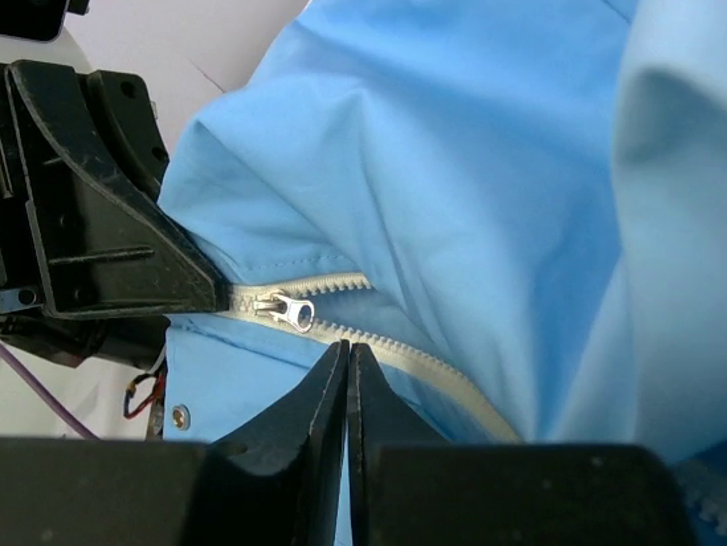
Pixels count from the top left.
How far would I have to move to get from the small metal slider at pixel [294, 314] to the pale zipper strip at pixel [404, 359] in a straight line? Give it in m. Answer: 0.047 meters
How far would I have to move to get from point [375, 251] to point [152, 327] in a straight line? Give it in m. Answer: 0.319 meters
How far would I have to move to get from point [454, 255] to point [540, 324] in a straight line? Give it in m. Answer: 0.026 meters
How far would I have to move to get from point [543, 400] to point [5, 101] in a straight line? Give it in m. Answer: 0.222 meters
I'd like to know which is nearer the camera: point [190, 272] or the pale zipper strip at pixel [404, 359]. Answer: The pale zipper strip at pixel [404, 359]
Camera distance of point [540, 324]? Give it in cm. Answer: 11.8 centimeters
